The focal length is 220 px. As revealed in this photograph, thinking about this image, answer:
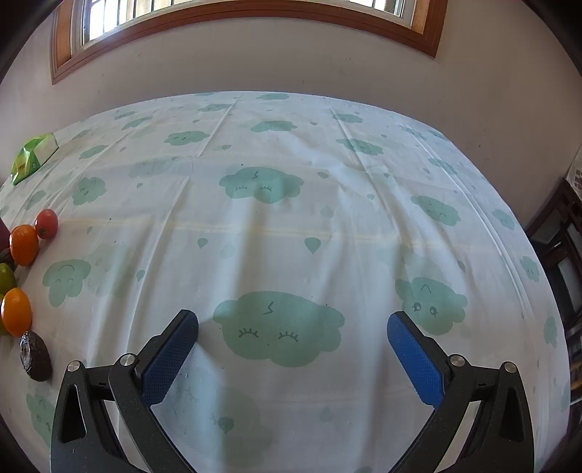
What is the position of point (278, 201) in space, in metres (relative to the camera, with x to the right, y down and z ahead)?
(-0.011, -0.037, 0.180)

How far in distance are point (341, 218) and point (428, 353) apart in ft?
0.416

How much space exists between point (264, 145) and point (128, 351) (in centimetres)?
24.0

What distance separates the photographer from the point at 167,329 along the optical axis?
86 mm

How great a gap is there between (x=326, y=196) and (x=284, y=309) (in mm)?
109

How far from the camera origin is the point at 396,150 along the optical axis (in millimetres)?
284

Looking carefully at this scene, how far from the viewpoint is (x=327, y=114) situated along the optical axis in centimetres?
34.2

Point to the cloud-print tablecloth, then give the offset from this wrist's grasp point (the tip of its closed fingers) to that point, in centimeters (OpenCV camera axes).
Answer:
(291,226), offset (-0.1, -5.2, 3.6)

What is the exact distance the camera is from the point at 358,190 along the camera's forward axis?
0.667 feet

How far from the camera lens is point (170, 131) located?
262mm

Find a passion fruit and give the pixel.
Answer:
(35, 356)

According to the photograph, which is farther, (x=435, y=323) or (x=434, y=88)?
(x=434, y=88)

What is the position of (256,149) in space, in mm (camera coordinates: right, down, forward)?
(-39, -109, 233)

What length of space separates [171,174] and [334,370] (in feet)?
0.715

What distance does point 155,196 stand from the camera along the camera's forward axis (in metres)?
0.173

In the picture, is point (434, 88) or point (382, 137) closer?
point (382, 137)

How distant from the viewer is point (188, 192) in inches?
7.05

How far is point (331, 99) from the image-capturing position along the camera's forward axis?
42.1 cm

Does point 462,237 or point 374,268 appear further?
point 462,237
